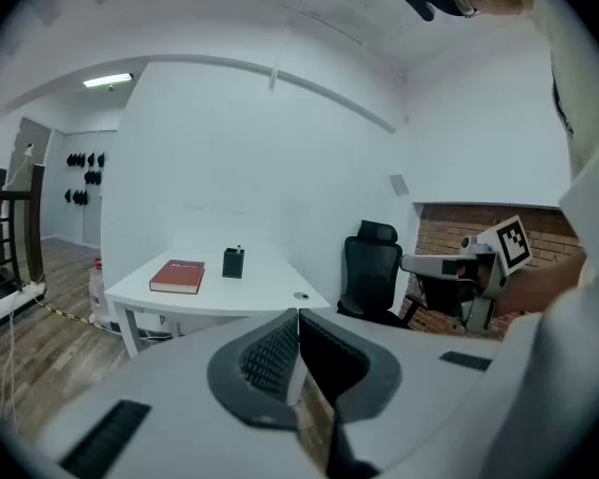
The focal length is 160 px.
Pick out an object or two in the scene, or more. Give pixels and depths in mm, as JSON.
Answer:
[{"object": "pen holder", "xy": [232, 264], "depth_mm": 672}]

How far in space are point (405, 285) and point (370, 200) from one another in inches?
38.27

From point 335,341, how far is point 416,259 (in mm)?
196

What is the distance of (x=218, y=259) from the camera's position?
2.935 ft

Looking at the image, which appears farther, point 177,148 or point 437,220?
point 437,220

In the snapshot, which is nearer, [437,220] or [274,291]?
[274,291]

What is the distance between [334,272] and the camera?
1.315m

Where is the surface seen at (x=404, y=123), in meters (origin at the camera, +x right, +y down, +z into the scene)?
(1.173, -1.269, 1.338)

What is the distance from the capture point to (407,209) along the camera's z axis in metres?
1.392

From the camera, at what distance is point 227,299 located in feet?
1.652

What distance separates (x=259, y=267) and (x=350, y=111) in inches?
58.65

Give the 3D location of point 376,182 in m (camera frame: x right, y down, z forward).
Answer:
(0.722, -0.522, 1.354)

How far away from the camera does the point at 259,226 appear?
1.028 m

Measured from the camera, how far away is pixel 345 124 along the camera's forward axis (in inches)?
45.27

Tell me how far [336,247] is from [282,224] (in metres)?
0.493

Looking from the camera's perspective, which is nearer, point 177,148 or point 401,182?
point 177,148

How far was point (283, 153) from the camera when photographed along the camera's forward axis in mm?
1009

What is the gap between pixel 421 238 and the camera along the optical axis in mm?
1419
